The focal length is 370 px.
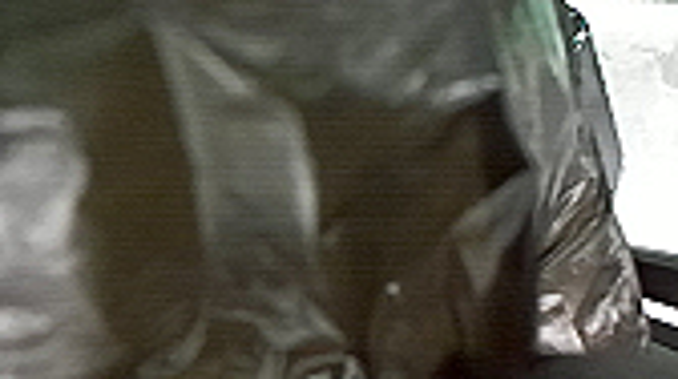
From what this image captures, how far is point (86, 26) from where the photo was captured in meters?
0.095

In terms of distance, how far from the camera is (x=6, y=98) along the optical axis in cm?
8.5

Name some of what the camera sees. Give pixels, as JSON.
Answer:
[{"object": "trash bag", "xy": [252, 163]}]

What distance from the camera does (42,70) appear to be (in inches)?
3.55

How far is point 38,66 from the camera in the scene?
3.54 inches

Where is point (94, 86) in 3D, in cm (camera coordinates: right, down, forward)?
(-6.2, -2.6, 9.3)

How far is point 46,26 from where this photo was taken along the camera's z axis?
0.091m

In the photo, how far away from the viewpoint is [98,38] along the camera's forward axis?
96 mm

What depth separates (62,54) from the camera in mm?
92

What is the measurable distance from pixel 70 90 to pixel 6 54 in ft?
0.047

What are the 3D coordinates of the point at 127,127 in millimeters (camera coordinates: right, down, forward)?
(-56, -17, 97)

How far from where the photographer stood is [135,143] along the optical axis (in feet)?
0.319
